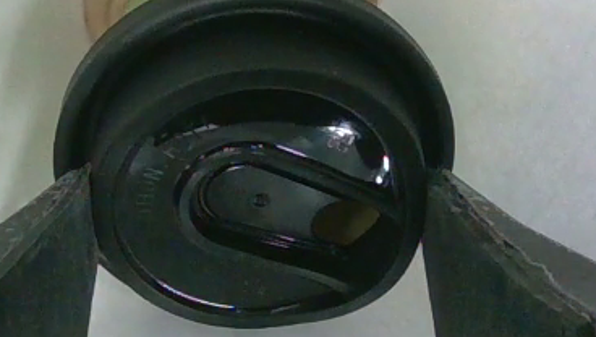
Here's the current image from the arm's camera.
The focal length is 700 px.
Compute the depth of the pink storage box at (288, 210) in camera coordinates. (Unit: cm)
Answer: No pink storage box visible
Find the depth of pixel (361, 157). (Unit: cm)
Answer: 14.1
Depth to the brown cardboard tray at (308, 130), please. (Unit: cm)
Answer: Not in frame
